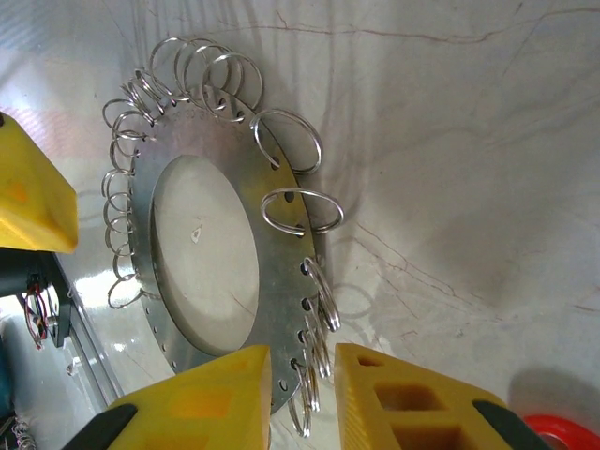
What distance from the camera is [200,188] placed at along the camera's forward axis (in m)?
0.157

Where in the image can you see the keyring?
(281, 290)

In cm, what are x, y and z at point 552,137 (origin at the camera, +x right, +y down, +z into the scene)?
(4.8, -1.7, 6.9)

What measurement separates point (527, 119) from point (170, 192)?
0.149 meters

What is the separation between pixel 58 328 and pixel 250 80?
34.5 cm

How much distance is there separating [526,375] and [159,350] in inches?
7.29

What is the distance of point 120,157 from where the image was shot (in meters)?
0.214

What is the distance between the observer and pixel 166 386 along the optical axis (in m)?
0.070

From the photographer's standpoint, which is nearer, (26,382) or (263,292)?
(263,292)

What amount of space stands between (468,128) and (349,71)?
36 millimetres

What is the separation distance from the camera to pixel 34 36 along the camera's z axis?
0.317 metres

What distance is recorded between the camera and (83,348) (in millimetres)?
323

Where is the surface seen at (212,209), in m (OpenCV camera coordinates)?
(-0.034, -0.007, 0.152)

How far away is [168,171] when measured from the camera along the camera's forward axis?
17.5 centimetres

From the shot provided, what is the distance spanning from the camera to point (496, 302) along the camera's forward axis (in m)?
0.079

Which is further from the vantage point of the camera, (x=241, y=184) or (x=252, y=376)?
(x=241, y=184)

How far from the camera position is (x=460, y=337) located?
0.280 feet

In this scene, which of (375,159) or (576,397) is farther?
(375,159)
